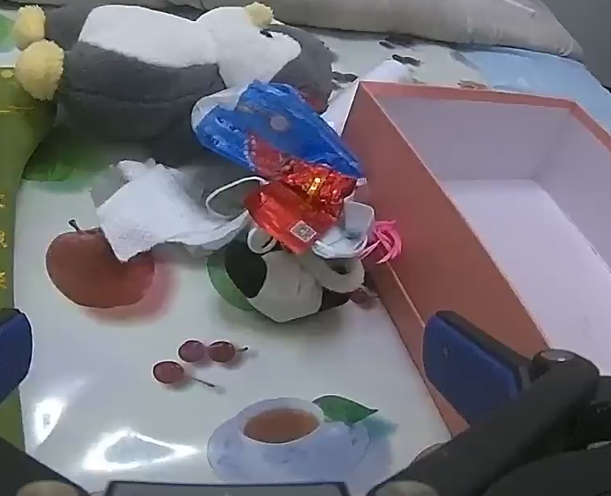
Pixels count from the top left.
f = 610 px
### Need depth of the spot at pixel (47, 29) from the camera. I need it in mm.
The spot at pixel (47, 29) sits about 526 mm away.

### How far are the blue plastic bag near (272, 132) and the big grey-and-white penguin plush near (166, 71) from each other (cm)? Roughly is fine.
About 11 cm, straight-line.

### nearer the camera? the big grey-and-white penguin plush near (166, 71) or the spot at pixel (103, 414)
The closer one is the spot at pixel (103, 414).

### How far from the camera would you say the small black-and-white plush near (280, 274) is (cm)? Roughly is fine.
Maybe 44 cm.

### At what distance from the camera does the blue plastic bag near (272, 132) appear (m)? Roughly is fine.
Maybe 0.51 m.

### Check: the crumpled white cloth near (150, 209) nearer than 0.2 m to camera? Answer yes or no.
no

